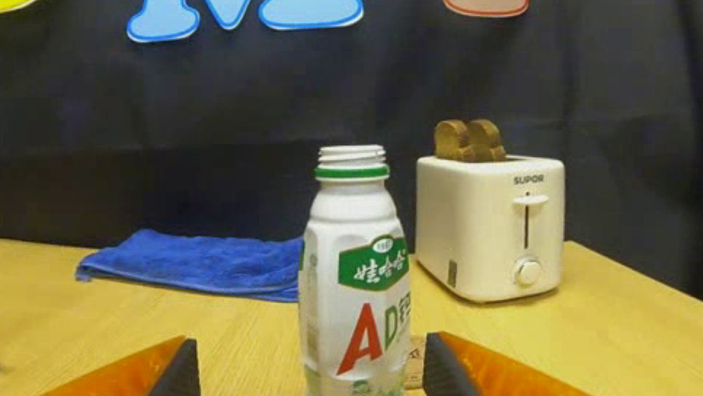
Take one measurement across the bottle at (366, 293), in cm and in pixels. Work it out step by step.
Physical size ≈ 5.9 cm
Edge pixels: (300, 293), (409, 293)
Size in the image = 409 − 300 = 109 px
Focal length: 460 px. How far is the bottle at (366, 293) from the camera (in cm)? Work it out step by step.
Depth = focal length × physical size ÷ size in the image = 460 × 5.9 ÷ 109 = 24.9 cm
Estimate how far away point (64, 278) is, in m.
0.520
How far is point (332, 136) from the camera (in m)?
0.637
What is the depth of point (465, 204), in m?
0.438
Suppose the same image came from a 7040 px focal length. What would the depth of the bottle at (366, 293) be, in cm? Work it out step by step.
Depth = focal length × physical size ÷ size in the image = 7040 × 5.9 ÷ 109 = 381.1 cm
